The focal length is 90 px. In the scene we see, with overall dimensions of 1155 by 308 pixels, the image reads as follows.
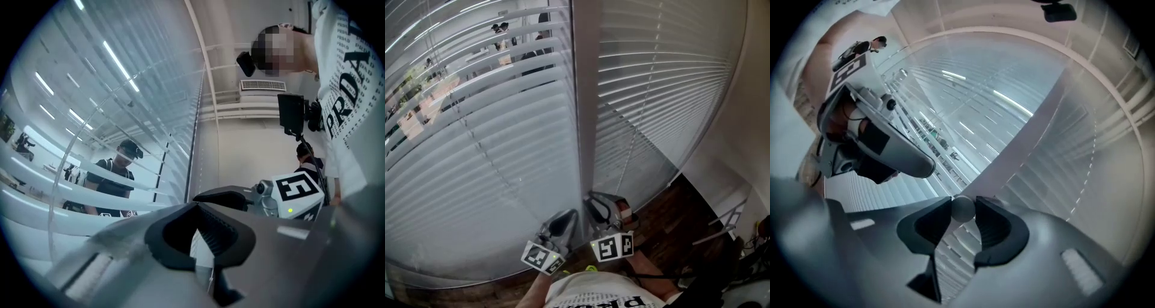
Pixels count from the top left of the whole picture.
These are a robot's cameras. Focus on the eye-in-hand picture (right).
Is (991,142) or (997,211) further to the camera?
(991,142)

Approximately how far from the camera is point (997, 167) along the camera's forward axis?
11.0 centimetres

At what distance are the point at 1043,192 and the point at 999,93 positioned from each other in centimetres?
24.6

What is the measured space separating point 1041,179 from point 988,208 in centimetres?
12.5

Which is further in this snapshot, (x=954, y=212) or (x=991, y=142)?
(x=991, y=142)

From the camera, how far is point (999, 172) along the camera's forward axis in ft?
0.35

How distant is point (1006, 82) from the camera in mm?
214

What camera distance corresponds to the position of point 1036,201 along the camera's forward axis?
0.12 metres

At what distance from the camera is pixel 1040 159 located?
0.14 meters

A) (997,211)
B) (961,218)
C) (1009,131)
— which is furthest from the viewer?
(1009,131)

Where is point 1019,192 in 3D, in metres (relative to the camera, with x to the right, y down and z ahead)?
(0.094, 0.068, 0.131)

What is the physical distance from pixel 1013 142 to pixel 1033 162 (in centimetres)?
7.0

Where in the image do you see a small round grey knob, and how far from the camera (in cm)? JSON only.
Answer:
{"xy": [962, 209], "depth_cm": 10.3}

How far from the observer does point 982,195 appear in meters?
0.11

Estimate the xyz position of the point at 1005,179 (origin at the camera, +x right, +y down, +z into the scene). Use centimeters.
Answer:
(5.2, 3.4, 10.5)

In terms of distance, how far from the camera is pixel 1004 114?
0.607 ft

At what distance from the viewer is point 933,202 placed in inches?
3.14

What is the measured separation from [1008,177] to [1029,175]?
66mm
